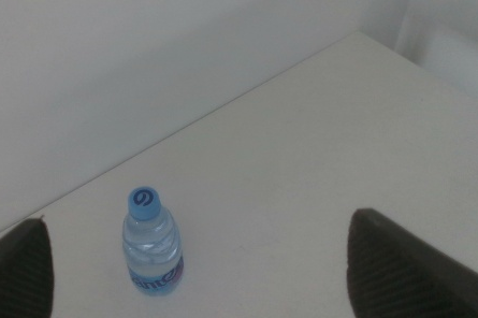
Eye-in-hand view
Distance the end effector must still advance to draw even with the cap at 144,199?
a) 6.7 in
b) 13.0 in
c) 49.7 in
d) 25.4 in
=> b
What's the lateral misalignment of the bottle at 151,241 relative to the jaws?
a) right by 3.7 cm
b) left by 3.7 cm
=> b
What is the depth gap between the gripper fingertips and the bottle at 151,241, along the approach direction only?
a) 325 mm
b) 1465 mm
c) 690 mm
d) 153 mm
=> a
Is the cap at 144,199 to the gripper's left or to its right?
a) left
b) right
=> a
